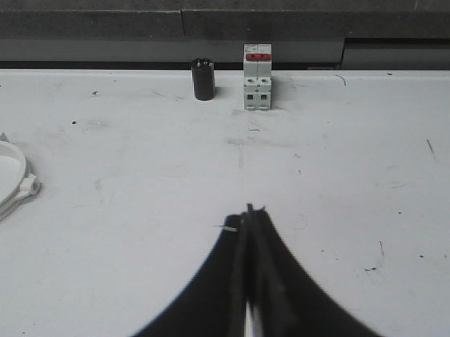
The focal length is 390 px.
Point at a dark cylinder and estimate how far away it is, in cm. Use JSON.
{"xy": [202, 66], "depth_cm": 50.6}
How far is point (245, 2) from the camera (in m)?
0.536
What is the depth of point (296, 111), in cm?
51.7
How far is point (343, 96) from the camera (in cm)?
53.8
